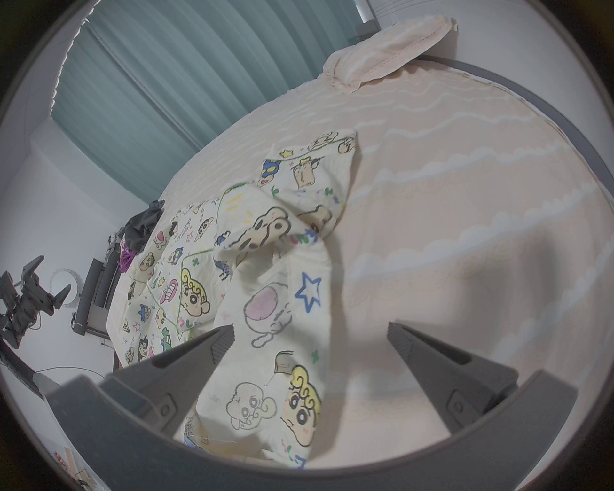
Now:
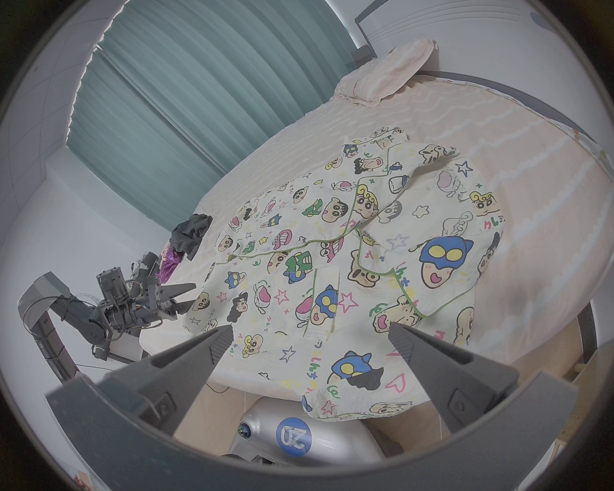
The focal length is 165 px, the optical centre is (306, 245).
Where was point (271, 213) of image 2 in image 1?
[180, 242]
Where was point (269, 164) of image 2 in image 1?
[220, 157]
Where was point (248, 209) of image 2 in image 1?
[175, 223]
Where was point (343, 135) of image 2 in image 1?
[289, 133]
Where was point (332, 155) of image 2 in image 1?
[257, 168]
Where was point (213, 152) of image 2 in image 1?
[190, 127]
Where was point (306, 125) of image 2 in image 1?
[276, 108]
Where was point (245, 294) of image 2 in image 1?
[144, 339]
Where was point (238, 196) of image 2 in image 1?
[185, 193]
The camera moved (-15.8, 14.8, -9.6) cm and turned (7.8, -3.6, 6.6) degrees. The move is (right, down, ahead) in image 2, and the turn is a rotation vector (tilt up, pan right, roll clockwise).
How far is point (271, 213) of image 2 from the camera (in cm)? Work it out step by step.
In image 1: (180, 242)
Lens distortion: too large to triangulate
Depth by eye ≈ 41.3 cm
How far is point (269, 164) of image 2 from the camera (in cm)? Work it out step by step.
In image 1: (220, 157)
Lens distortion: too large to triangulate
Depth by eye ≈ 69.6 cm
